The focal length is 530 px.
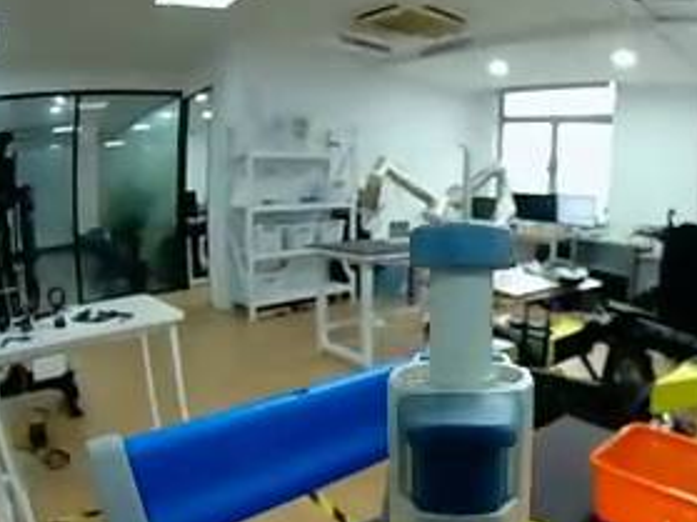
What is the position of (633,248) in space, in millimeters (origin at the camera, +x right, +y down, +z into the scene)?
(2716, -178, 4597)

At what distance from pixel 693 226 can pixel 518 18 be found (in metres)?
4.166

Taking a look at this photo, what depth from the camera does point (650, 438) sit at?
63.0cm

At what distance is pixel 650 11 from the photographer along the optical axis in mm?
3125

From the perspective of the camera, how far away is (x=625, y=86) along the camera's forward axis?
5.028 metres

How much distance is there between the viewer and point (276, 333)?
13.855 ft

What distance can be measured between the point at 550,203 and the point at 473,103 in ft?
5.790

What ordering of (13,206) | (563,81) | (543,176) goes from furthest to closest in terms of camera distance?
1. (543,176)
2. (563,81)
3. (13,206)

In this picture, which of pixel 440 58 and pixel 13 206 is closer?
pixel 13 206

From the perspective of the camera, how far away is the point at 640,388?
59.17 inches

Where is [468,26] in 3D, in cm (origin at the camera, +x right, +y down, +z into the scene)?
(94.1, -206.8, 421.7)

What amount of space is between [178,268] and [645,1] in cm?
538.0

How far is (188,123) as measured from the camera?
5.833m

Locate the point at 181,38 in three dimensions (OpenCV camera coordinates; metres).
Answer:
(-1.639, -2.095, 4.527)

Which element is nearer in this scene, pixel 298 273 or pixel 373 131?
pixel 298 273

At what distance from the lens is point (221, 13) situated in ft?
12.817

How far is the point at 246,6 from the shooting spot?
3767mm

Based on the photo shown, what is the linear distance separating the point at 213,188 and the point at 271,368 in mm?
2276

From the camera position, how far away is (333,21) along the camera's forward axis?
166.55 inches

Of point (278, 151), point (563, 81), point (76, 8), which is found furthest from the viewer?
point (563, 81)

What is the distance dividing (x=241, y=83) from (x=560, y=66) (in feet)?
10.126

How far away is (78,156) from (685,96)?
6.373 meters
